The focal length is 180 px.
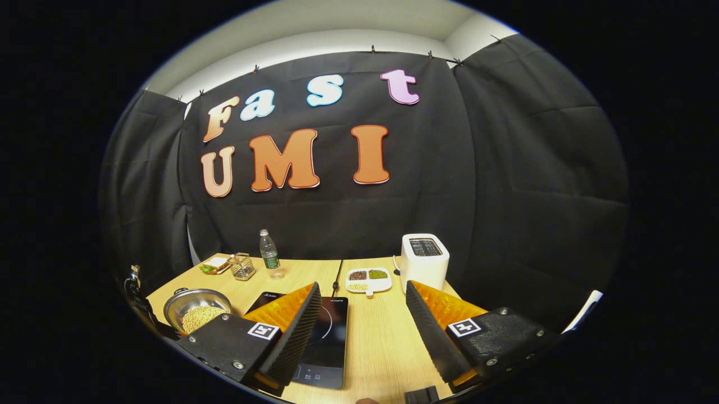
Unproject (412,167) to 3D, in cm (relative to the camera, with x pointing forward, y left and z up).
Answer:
(78.1, -23.6, 20.3)

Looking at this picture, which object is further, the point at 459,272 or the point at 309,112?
the point at 459,272

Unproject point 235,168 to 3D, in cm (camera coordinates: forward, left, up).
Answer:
(74.7, 65.8, 22.8)

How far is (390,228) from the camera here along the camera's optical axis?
32.53 inches

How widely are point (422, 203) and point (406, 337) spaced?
2.144 ft

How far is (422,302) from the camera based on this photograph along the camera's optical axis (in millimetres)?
104

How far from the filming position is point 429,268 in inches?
15.90

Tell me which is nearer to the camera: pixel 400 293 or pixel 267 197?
pixel 400 293

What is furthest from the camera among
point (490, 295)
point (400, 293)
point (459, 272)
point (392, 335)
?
point (459, 272)

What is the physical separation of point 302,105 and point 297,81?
211 millimetres

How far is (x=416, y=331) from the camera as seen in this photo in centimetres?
31.4

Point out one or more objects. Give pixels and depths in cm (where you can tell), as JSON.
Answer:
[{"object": "big black cloth wall", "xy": [505, 185], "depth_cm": 60.6}, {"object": "pale painted wall", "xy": [315, 37]}, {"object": "light wooden table", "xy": [382, 336], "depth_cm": 31.3}, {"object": "toaster", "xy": [424, 259], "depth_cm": 41.0}]

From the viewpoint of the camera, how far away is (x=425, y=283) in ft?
1.37

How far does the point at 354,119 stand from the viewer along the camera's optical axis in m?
0.73

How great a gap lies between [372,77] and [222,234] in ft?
4.23

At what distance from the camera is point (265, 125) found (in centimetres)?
71.9

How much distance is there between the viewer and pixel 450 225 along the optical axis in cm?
83.0

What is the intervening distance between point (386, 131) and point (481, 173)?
537 millimetres
